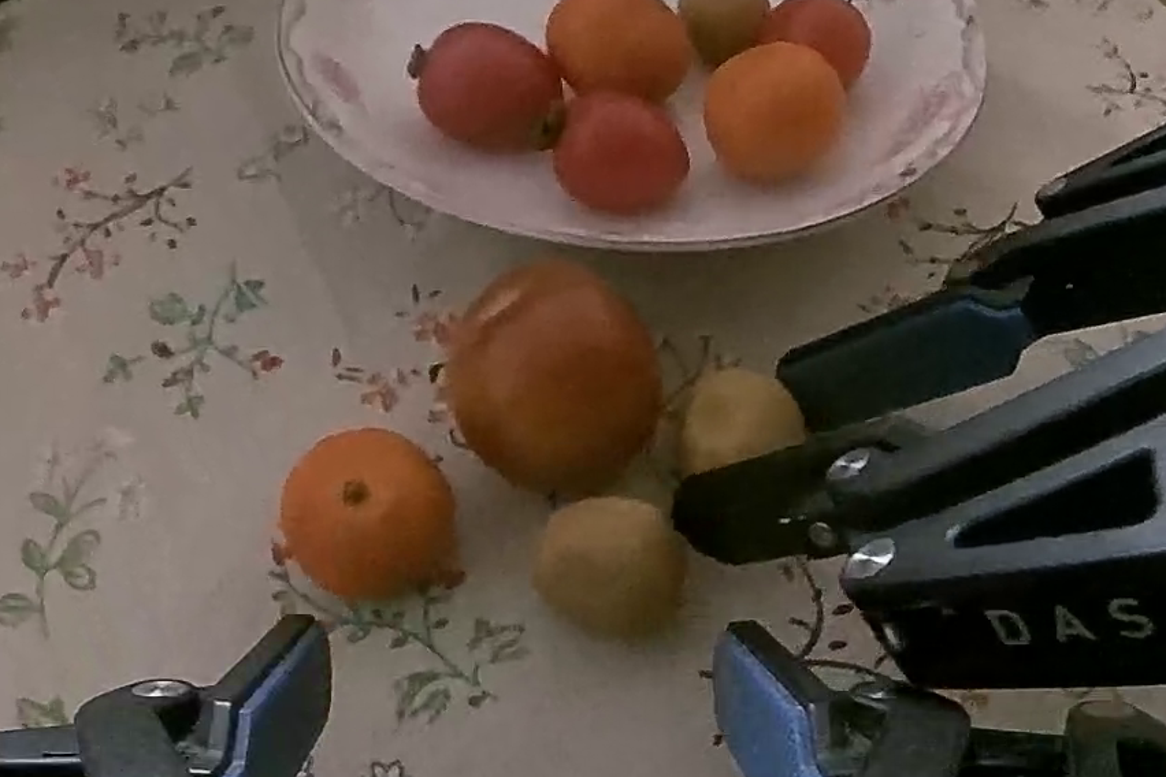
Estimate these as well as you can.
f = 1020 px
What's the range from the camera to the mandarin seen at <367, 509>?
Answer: 7.2 inches
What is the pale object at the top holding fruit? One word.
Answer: Plate
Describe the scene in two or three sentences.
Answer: Several round fruits in orange, red and brown tones sit on a pale floral tablecloth, some loose and some on a light plate at the top. Black gripper jaws with blue pads reach in from the bottom edge. Another black robotic gripper comes in from the right, with its fingers at a small brownish fruit.
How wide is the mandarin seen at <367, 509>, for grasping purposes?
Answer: 1.3 inches
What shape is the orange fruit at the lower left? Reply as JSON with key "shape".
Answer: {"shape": "round"}
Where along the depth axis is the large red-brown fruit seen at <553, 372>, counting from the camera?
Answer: 7.2 inches
